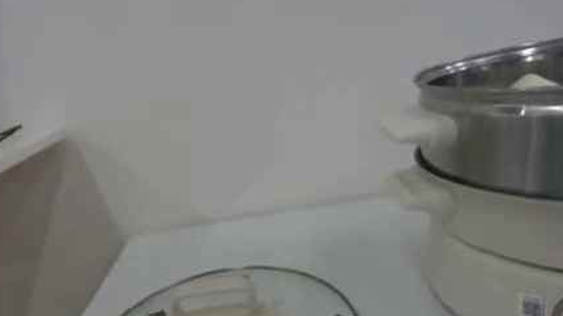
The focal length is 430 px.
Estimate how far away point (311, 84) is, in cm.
66.1
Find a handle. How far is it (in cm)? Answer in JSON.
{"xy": [422, 196], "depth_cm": 36.8}
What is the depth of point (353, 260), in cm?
54.9
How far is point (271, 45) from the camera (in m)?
0.645
